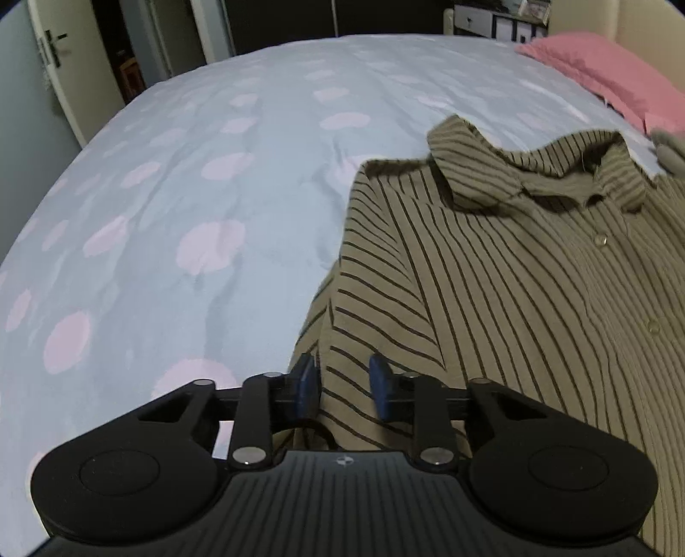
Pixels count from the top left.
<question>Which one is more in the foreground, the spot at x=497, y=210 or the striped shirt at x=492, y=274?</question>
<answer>Of the spot at x=497, y=210 and the striped shirt at x=492, y=274, the lower depth value goes to the striped shirt at x=492, y=274.</answer>
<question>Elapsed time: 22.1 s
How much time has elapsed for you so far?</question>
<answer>22.1 seconds</answer>
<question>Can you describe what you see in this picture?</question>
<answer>A striped khaki button-up shirt lies on a bed with a pale blue polka-dot sheet, with my black gripper in the foreground and a pink pillow at the far right.</answer>
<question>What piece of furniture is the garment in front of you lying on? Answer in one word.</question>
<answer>Bed</answer>
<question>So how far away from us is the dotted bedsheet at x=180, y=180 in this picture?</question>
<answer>In camera coordinates, the dotted bedsheet at x=180, y=180 has a depth of 354mm.</answer>
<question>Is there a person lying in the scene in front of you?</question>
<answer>No, there is no person in view.</answer>
